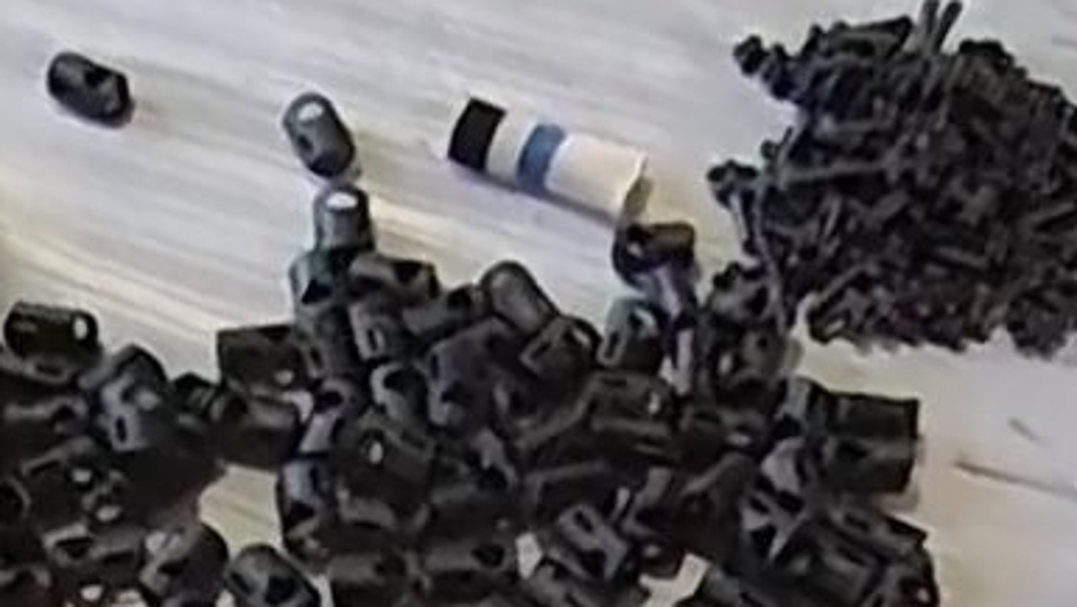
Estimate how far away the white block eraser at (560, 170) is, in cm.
44.5
